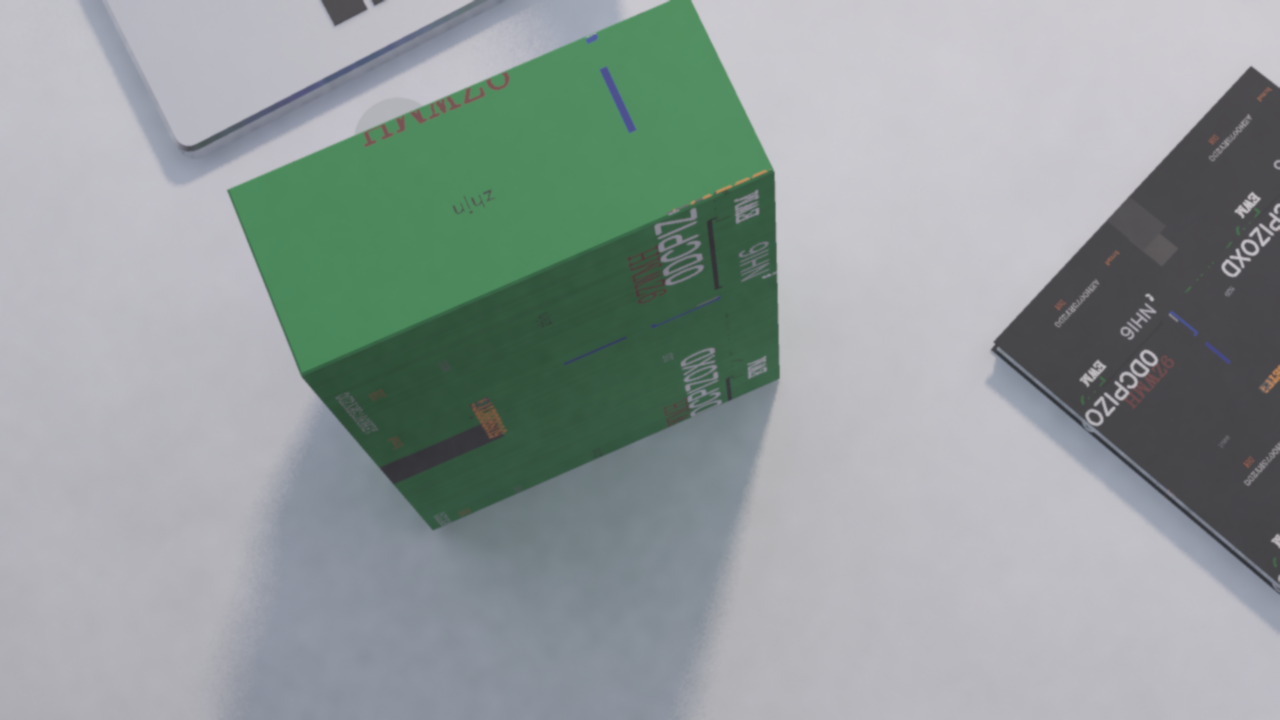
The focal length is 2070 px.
Which would the camera see as farther away: the box at (530, 264) or the point at (1202, 395)? point at (1202, 395)
how about the point at (629, 119), is it farther than 0.28 meters from the camera
True or false? true
From where this photo was taken, how far away is the point at (470, 121) in meters? 0.627
Estimate the camera's range to the point at (605, 616). Use meters. 0.818
What's the spatial distance between the point at (631, 440) and the box at (530, 264) in meters? 0.228
What distance is there between the point at (709, 331) and the point at (629, 119) in meters? 0.133
From where this photo was taken, how far away is the point at (631, 440) in meters? 0.831
Estimate the distance from the camera to the point at (709, 331). Use meters. 0.738
